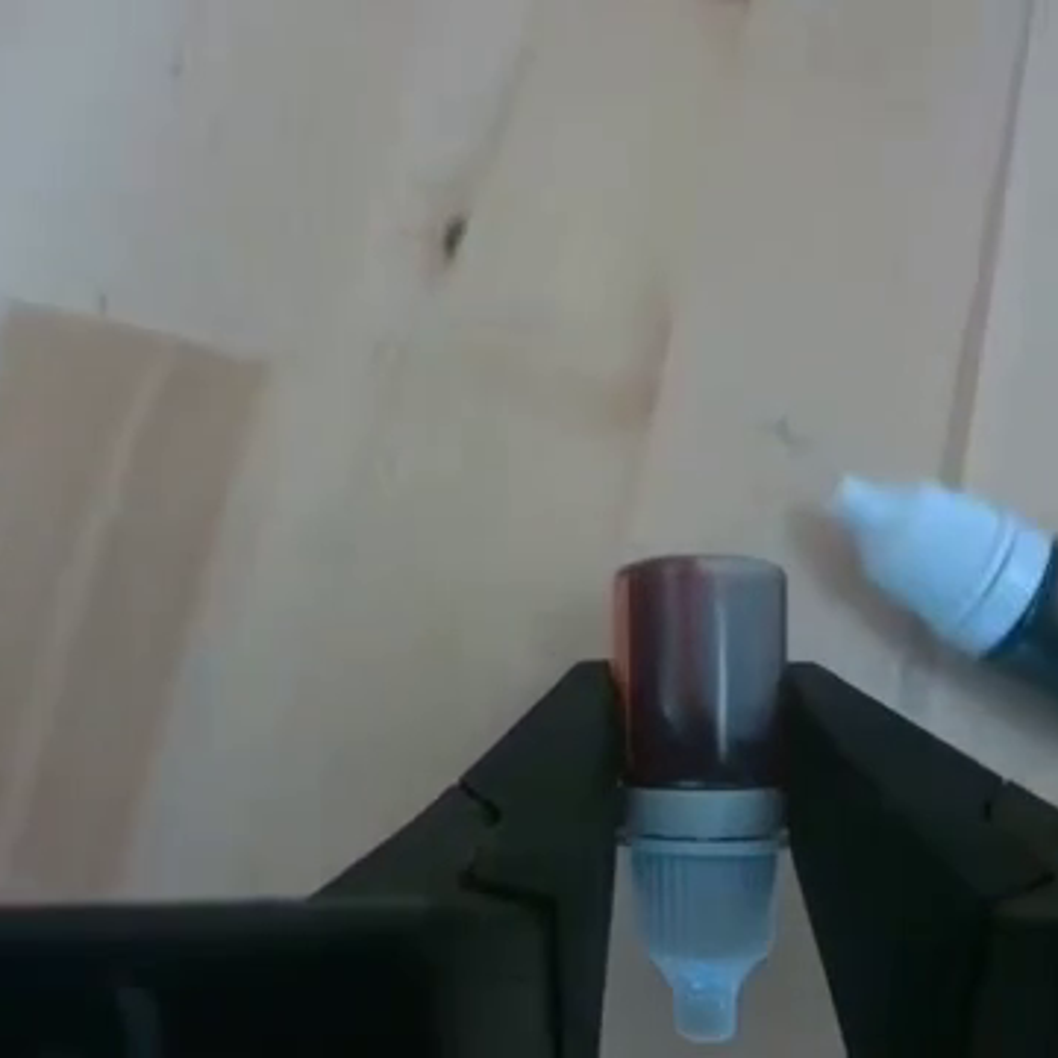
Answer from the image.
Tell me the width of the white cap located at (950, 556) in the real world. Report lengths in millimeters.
about 16 mm
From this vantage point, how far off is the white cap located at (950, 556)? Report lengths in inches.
about 4.5 in
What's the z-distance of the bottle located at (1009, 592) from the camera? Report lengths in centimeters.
about 11.3 cm
